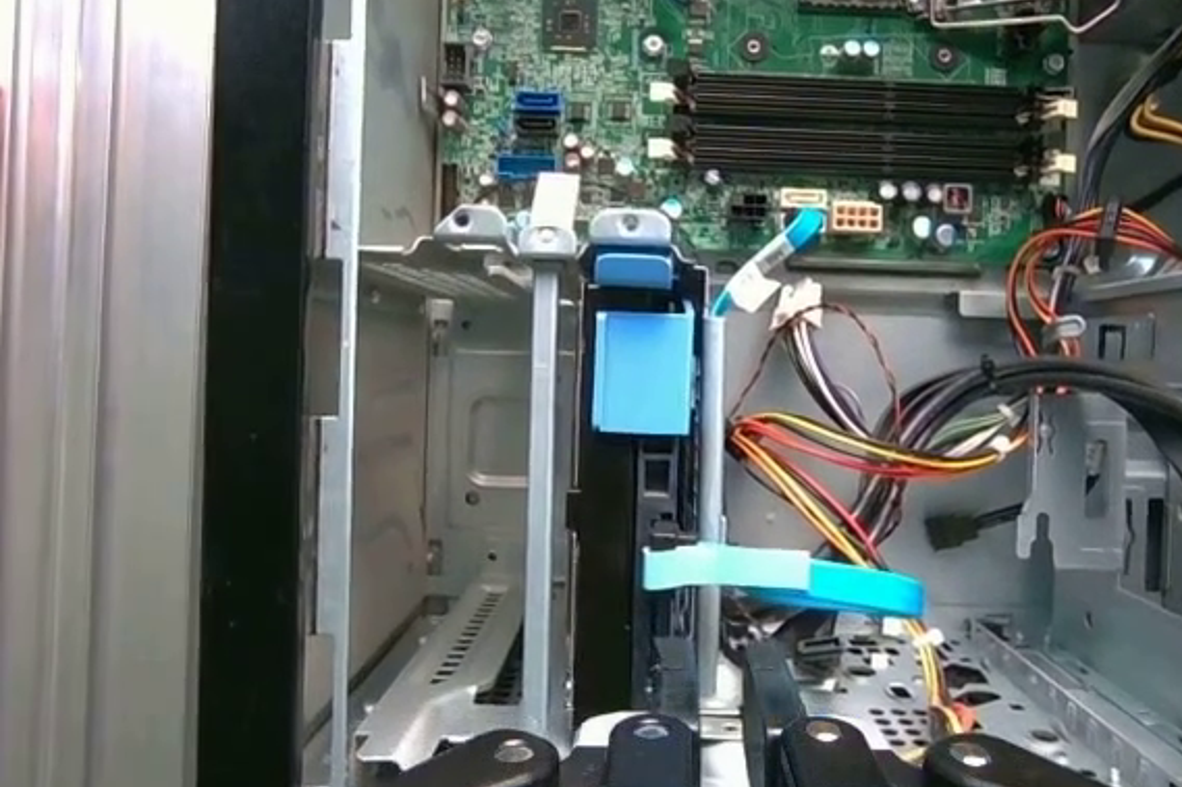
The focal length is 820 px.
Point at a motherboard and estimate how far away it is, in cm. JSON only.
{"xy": [694, 32], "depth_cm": 31.5}
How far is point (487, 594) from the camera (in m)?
0.30
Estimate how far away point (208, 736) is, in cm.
15.7
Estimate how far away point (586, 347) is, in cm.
17.8
